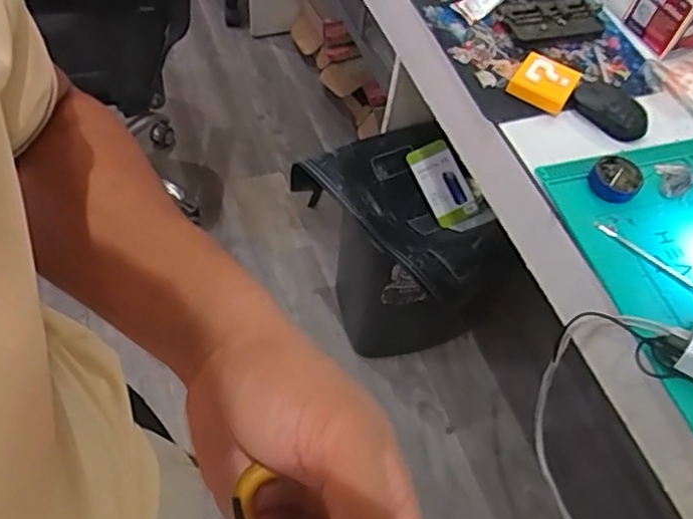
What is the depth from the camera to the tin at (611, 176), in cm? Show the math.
Edge pixels: (587, 179), (643, 179)
Actual size across the view ≈ 7.0 cm
Size in the image = 643 - 587 = 56 px
Focal length ≈ 590 px
Distance = focal length · actual size / size in the image = 590 · 7.0 / 56 = 73.8 cm
